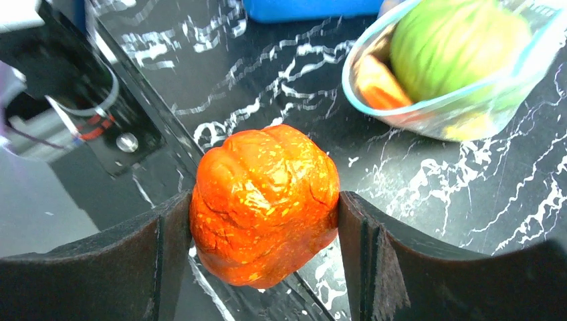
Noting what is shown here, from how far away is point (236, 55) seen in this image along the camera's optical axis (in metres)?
0.36

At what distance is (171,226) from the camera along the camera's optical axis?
0.10 m

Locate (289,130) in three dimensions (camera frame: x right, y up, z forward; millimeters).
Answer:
(2, 15, 136)

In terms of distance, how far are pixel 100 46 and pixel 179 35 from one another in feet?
0.31

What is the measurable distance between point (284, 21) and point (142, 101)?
0.680 ft

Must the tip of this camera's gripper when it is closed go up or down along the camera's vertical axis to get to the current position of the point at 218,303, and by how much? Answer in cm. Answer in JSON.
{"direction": "down", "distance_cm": 12.3}

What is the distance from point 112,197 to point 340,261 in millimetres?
252

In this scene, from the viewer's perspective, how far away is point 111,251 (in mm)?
68

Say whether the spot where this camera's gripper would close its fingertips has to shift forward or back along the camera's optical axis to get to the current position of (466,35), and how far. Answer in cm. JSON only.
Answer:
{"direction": "forward", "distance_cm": 5.5}

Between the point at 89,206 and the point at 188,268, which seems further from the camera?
the point at 89,206

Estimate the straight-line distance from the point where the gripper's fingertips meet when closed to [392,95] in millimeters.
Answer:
149

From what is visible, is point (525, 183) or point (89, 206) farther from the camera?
point (525, 183)

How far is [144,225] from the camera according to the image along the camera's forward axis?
0.09 meters

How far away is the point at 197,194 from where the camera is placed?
12.5 cm

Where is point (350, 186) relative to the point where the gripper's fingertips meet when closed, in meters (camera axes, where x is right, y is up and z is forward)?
(0.086, -0.010, 0.188)

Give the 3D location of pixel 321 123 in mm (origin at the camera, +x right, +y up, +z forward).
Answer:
(46, 49, 354)

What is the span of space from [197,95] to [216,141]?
2.44 inches

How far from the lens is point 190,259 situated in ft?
0.38

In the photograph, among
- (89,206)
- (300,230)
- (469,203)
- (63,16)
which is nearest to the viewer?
(300,230)

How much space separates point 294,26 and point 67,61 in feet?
0.87

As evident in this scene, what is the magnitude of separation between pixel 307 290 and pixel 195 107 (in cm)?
24.0

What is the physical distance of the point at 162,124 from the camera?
0.33 meters

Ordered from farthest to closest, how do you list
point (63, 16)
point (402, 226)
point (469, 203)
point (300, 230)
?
point (469, 203) → point (63, 16) → point (300, 230) → point (402, 226)

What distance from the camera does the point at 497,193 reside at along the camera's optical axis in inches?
14.02

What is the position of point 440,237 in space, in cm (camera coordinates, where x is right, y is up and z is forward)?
(18.1, -8.6, 33.3)

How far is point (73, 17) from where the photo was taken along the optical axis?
0.21 m

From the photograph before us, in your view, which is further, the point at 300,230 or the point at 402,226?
the point at 300,230
